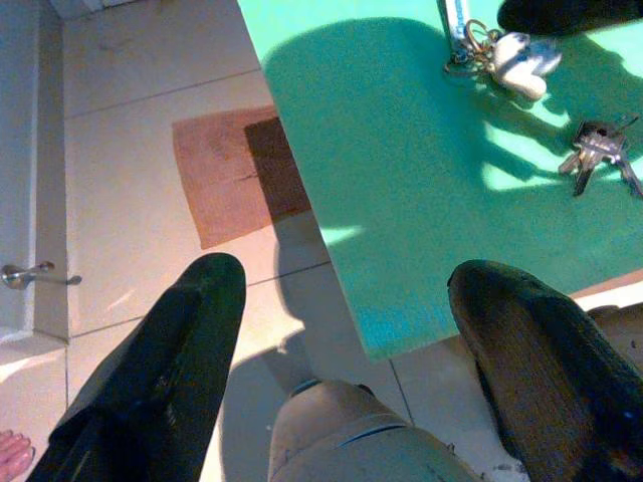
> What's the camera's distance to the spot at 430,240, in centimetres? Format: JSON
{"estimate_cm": 23}
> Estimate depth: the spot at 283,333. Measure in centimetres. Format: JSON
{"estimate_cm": 78}
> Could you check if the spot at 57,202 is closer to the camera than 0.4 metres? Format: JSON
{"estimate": false}
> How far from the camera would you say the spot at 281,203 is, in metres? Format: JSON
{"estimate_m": 0.87}
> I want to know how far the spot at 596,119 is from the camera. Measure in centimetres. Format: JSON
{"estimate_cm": 25}
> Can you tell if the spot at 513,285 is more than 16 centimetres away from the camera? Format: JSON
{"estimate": false}
